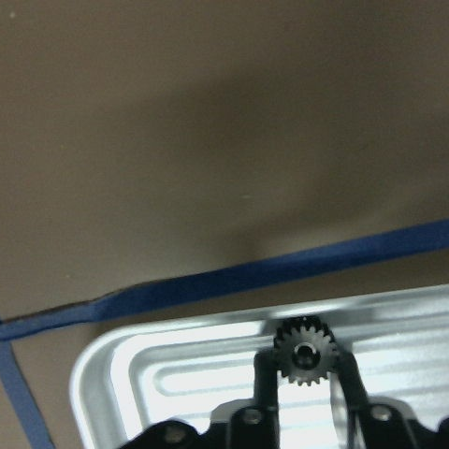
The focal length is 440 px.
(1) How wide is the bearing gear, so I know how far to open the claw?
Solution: Looks like 2.2 centimetres.
